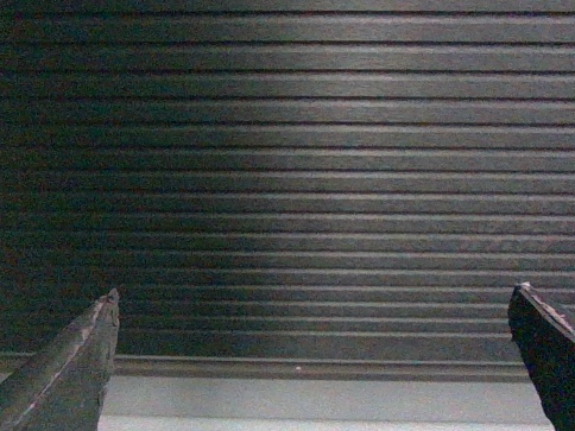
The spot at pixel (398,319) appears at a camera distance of 21.0 inches.
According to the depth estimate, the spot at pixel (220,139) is 17.5 inches from the camera.
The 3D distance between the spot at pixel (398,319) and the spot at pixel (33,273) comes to 15.6 inches.
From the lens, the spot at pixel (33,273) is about 19.5 inches away.
